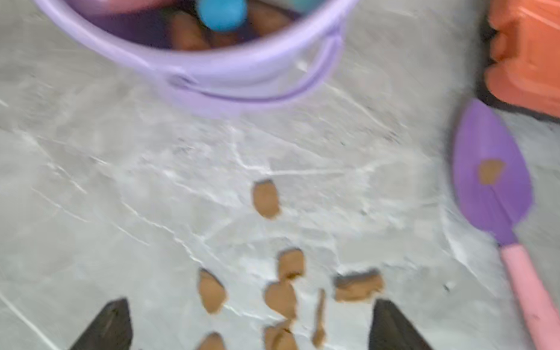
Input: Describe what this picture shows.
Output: A blurry view of a grey marbled surface with scattered brown pieces, a light purple bucket holding various items, a purple trowel with a pink handle, and part of an orange object, with dark gripper tips at the bottom edge.
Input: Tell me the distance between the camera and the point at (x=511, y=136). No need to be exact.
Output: About 0.37 meters from the camera.
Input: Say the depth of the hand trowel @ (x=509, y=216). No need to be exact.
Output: Maybe 0.37 meters.
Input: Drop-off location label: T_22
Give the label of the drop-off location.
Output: The drop-off location is labelled T_22.
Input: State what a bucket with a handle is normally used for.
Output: It is normally used for holding and carrying things.
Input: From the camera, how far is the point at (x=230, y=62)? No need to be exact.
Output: I'd say 0.18 meters.
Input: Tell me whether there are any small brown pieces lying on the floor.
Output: Yes, there are several.
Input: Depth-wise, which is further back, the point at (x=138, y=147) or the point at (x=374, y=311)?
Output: Looks like the point at (x=138, y=147).
